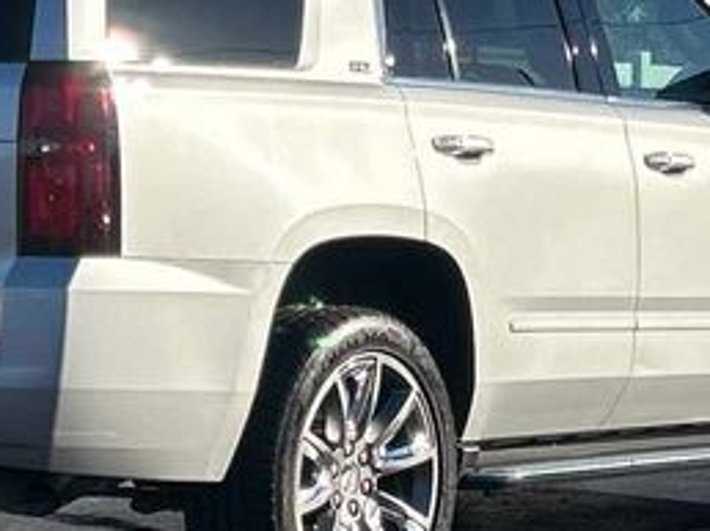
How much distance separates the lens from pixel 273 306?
5629 millimetres

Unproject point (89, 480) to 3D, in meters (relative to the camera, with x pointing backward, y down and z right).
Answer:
(-5.46, 0.51, -0.62)

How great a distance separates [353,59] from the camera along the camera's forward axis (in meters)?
5.98

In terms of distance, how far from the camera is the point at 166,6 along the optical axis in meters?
5.60

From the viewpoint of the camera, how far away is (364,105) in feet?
19.4

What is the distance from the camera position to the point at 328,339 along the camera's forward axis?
5.79 metres

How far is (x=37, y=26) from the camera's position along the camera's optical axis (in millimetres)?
5347

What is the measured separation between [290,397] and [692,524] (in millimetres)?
2951

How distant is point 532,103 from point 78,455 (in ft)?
6.24

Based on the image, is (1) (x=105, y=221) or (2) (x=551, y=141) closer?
(1) (x=105, y=221)

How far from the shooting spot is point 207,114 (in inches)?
216

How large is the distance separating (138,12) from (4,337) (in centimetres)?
87

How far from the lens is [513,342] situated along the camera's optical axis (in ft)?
21.0

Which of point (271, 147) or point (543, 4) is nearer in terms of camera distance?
point (271, 147)

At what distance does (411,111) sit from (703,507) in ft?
10.2

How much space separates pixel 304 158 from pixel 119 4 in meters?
0.60

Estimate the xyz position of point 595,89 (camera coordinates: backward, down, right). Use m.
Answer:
(-6.88, -0.52, 0.71)

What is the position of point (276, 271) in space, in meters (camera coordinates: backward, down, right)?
(-5.61, 0.01, -0.19)

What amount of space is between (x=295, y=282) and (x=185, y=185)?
0.62 meters

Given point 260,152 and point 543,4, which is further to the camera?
point 543,4

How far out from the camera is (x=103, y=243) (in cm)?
525
